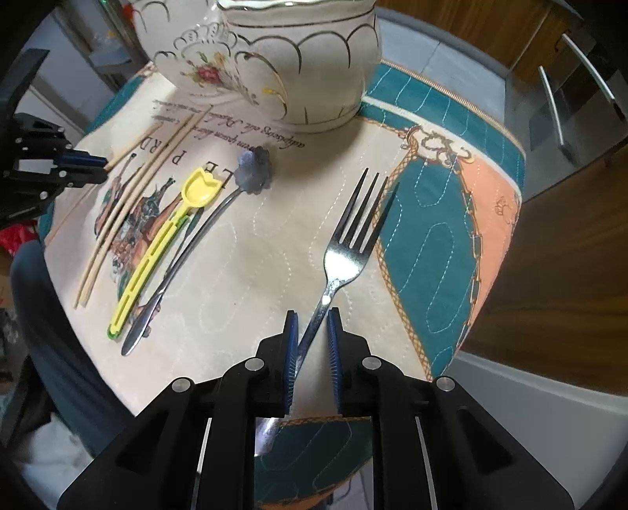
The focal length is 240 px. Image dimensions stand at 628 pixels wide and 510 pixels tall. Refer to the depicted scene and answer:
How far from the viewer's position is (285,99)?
4.11 inches

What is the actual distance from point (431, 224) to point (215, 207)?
0.437ft

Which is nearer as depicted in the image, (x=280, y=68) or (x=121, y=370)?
(x=280, y=68)

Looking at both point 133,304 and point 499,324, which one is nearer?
point 133,304

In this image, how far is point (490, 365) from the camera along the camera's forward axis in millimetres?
243

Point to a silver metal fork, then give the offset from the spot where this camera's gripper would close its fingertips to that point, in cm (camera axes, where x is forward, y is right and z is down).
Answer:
[345, 251], offset (0.4, 1.6, -4.1)

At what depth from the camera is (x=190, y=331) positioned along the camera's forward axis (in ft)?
0.421

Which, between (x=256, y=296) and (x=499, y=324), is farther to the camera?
(x=499, y=324)

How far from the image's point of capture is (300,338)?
0.413ft

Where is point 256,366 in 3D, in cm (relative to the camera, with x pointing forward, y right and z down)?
(7.5, -2.0, 3.7)

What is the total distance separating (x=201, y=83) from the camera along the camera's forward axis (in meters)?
0.123

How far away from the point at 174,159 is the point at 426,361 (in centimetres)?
21.8

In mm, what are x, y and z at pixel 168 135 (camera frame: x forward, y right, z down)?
(153, -119, -102)

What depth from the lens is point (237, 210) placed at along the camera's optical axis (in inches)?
5.48

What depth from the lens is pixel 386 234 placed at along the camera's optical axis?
13.4 centimetres

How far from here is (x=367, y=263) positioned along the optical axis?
13.2 cm

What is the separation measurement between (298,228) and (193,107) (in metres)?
0.146

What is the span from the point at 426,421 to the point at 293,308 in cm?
8.9
